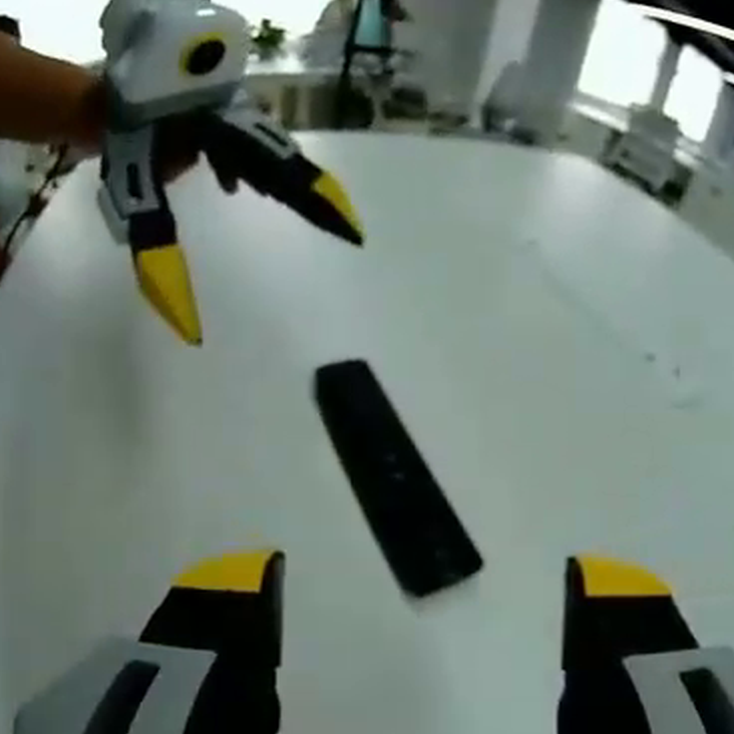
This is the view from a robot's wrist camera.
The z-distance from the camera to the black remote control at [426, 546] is 18.6 cm.
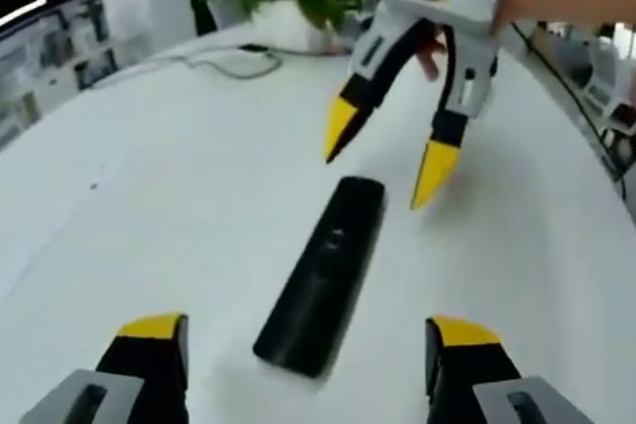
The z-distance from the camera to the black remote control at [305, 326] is 13.6 cm.
